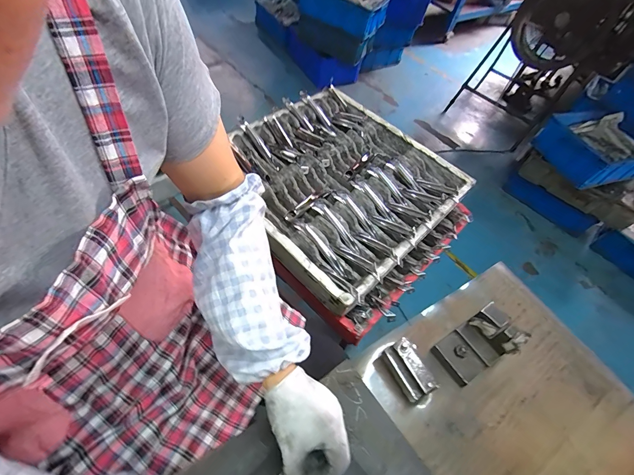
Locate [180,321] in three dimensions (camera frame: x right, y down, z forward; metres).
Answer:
(-0.197, 0.120, 0.461)

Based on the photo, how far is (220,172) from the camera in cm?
36.4

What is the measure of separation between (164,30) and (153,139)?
0.269 ft

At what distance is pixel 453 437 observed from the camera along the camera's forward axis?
416 mm

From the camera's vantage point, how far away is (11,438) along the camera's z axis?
333mm

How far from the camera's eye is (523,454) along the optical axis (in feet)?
1.37

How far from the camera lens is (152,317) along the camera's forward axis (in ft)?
1.33

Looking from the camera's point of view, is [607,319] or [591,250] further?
[591,250]

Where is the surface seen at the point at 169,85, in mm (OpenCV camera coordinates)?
(-119, -123, 259)

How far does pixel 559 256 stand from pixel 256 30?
2388 millimetres

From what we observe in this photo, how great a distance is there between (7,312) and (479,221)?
2072 millimetres

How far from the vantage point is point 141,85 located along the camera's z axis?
0.23 meters

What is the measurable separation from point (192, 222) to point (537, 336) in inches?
21.76

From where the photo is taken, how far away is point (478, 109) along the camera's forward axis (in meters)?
2.30

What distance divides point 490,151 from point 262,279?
2076mm

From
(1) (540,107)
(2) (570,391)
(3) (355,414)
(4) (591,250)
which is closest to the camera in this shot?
(3) (355,414)

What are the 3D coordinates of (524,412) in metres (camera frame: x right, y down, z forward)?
(0.287, 0.243, 0.448)

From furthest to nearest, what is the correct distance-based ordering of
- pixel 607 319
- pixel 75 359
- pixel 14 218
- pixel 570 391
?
pixel 607 319 > pixel 570 391 > pixel 75 359 > pixel 14 218

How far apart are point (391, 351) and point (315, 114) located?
29.81 inches

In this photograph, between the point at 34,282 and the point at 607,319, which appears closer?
the point at 34,282

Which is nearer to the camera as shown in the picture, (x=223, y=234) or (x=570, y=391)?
(x=223, y=234)

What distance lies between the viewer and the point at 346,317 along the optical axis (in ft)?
2.39

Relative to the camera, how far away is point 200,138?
1.026ft
